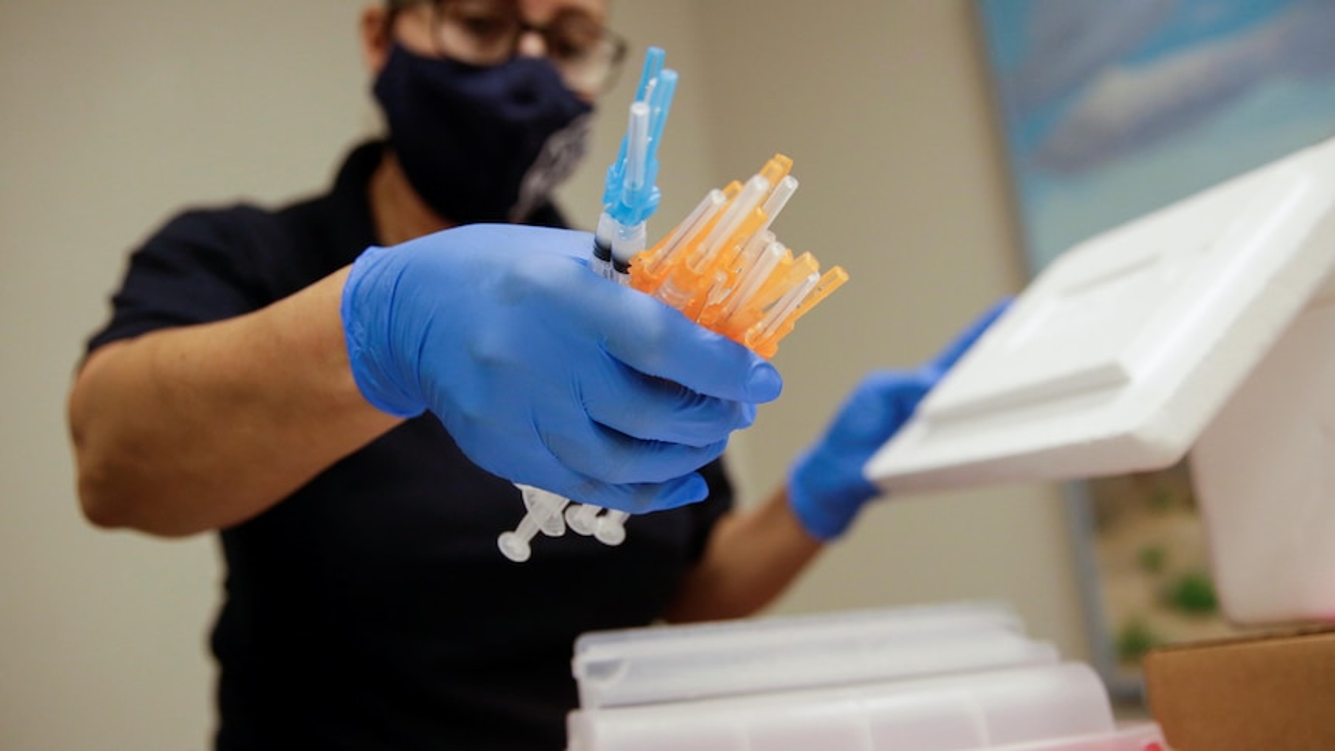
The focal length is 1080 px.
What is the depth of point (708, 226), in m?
0.33
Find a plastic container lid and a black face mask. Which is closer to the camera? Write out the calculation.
Plastic container lid: at (799, 654), depth: about 46.4 cm
Black face mask: at (482, 133), depth: about 63.6 cm
Comparison: 46.4 < 63.6
Closer to the camera: plastic container lid
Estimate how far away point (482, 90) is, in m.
0.63
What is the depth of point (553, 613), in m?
0.63
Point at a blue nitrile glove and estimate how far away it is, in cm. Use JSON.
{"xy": [547, 364], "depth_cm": 35.3}
